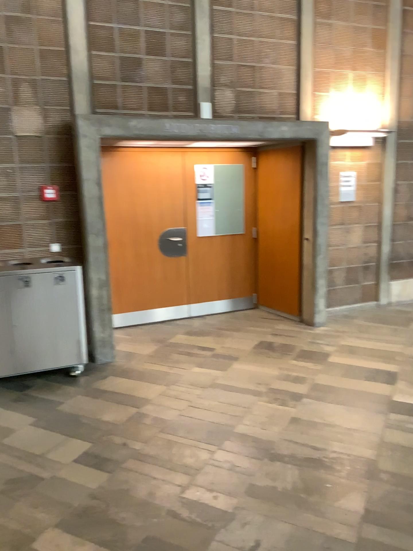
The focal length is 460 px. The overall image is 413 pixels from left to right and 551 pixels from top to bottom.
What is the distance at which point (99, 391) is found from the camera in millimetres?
3721

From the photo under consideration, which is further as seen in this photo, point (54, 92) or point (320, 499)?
point (54, 92)

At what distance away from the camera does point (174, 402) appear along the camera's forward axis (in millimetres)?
3498

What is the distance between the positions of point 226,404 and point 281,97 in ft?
10.8

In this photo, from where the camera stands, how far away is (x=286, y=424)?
3.12 metres

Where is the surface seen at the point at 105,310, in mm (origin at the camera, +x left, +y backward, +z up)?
(932, -4246, -377)

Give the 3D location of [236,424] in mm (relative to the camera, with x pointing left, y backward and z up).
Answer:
(-214, -3146, -1065)

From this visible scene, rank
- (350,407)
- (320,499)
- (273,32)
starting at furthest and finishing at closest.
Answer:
1. (273,32)
2. (350,407)
3. (320,499)

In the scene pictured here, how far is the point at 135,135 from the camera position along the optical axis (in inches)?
167

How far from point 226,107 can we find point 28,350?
3.06 m

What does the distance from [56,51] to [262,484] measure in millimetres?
3878

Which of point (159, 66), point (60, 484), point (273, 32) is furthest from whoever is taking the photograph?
point (273, 32)

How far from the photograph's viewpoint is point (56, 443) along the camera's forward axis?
296cm

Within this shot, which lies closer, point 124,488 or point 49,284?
point 124,488

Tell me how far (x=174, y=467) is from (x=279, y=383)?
1355mm

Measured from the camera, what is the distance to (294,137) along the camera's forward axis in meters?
4.82

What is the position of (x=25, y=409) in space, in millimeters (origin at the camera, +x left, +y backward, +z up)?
(1352, -3432, -1049)

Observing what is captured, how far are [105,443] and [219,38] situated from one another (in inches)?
154

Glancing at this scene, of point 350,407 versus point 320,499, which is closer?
point 320,499

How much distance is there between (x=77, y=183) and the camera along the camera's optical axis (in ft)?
14.2

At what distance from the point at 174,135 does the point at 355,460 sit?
124 inches

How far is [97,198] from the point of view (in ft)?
13.4

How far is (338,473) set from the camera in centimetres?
258
